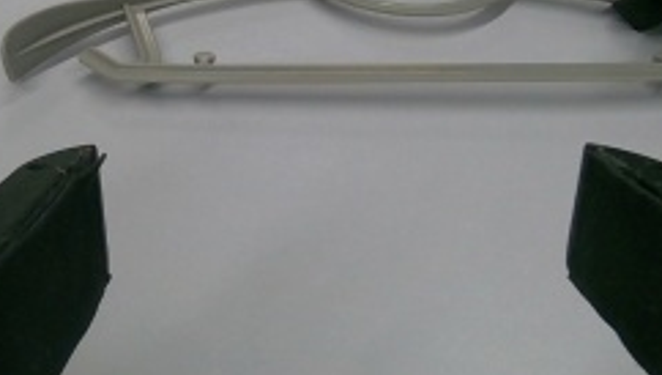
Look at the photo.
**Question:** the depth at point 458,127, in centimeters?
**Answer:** 28.2 cm

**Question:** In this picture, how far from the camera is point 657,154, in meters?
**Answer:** 0.284 m

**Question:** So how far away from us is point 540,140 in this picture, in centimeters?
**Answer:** 28.2 cm

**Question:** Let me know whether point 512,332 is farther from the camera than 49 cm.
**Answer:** no

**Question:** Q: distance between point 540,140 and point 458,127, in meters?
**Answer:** 0.038 m

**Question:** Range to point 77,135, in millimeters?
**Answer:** 255 mm

